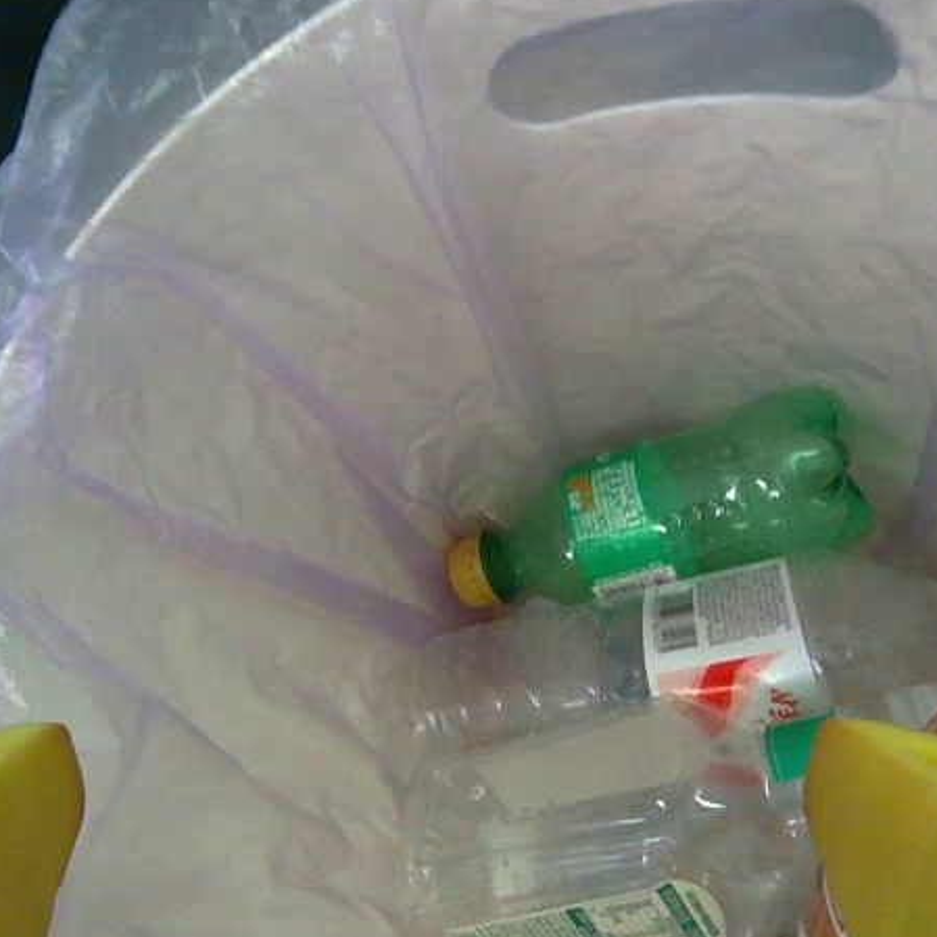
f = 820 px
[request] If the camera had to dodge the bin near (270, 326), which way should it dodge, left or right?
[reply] Right
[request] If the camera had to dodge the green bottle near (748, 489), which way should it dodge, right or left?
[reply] Left
